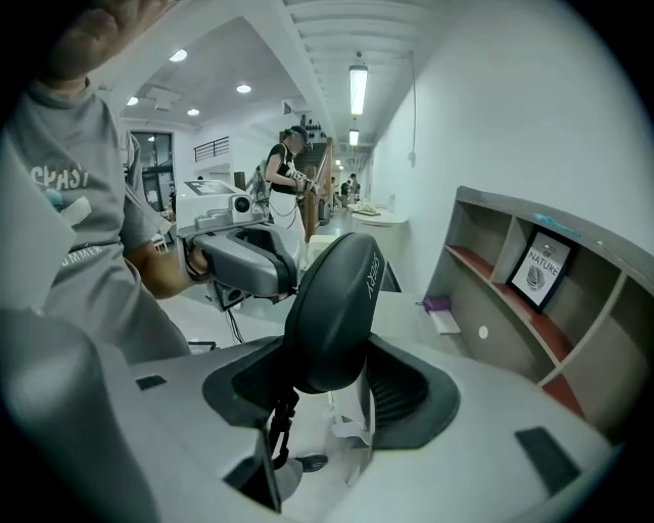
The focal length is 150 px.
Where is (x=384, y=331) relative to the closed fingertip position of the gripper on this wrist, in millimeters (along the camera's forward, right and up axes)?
(496, 249, -246)

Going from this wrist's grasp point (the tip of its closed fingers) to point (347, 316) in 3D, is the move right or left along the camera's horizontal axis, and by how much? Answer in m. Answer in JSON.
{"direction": "right", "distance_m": 0.019}

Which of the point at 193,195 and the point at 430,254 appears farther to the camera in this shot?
the point at 430,254

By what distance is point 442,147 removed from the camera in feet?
2.385

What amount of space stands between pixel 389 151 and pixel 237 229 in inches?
107.13

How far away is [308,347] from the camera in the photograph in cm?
8.2

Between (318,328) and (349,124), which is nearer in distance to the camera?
(318,328)

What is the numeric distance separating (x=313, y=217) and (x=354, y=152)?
2752mm

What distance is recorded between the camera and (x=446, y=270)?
64.6 cm

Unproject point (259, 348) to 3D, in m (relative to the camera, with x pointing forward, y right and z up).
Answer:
(0.076, -0.039, -0.049)

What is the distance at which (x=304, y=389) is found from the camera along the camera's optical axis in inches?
3.46

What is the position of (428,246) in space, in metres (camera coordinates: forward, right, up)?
(1.000, 0.728, 0.105)

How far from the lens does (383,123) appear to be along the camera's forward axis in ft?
7.447

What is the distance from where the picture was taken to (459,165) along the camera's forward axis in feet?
1.986

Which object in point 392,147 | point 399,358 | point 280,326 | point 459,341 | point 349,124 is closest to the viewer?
point 399,358

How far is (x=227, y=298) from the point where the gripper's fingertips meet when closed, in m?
0.123

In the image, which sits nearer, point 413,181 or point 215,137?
point 413,181

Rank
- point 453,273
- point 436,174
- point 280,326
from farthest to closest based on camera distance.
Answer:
point 280,326, point 436,174, point 453,273

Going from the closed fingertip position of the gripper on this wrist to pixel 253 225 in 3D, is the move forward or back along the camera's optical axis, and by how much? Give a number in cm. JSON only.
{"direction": "forward", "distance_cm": 5.2}

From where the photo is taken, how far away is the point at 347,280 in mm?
95

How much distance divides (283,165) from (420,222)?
4.131 feet

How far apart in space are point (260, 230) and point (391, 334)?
0.649m

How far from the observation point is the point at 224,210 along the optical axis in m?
0.141

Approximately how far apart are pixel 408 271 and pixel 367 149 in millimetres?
4003

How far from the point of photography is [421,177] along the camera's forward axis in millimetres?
1090

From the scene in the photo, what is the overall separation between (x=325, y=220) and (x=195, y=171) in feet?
15.380

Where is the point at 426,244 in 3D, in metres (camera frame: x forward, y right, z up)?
(1.031, 0.733, 0.123)
